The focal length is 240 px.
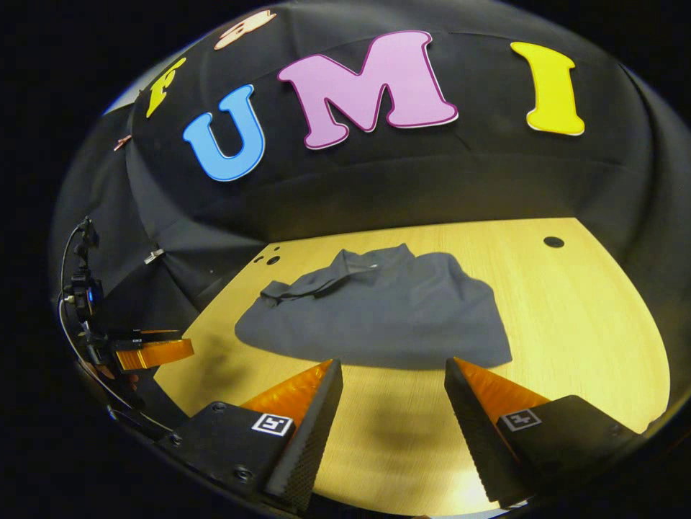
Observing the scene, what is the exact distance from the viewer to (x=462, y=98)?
0.959 ft

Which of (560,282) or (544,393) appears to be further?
(560,282)

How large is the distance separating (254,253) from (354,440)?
0.844 m

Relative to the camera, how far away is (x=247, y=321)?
0.506 meters

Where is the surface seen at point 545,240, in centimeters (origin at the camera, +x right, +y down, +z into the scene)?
(49.0, -6.0, 41.4)

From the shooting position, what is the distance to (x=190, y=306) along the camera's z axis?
2.820 feet

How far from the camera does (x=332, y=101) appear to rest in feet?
1.203

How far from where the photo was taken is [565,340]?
20.9 centimetres

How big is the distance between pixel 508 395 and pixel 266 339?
17.64 inches

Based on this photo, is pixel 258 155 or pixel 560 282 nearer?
pixel 560 282

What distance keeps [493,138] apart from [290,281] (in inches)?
25.11

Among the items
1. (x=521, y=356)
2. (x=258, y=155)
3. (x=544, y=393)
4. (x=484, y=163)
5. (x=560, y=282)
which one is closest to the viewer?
(x=544, y=393)

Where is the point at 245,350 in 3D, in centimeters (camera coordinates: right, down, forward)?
(-22.8, 22.0, 44.1)

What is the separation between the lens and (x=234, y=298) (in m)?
0.664

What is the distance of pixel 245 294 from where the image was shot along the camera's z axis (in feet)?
2.170

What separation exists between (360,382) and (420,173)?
0.480 m

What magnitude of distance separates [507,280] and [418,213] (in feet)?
0.994

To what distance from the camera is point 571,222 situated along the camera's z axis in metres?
0.420

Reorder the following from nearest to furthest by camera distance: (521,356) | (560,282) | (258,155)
(521,356)
(560,282)
(258,155)

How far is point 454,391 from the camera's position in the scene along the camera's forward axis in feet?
0.346

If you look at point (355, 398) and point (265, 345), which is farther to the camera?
point (265, 345)

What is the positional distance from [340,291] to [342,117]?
0.427m

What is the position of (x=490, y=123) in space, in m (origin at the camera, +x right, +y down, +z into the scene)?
(0.267, -0.312, 0.312)
